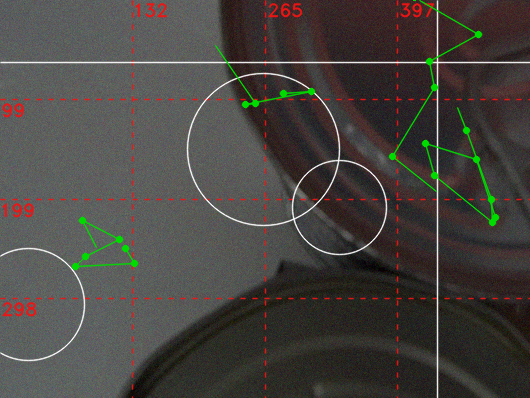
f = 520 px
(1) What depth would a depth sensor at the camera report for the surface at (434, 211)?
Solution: 71 mm.
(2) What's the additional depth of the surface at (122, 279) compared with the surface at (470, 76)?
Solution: 111 mm.
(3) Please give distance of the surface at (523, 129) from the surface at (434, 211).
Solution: 18 mm.
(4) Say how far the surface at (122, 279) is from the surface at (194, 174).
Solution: 39 mm.
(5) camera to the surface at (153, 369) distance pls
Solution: 74 mm.
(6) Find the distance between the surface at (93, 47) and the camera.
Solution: 198 mm.
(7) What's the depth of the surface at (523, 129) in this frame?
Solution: 71 mm.
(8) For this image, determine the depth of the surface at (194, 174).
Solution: 187 mm.
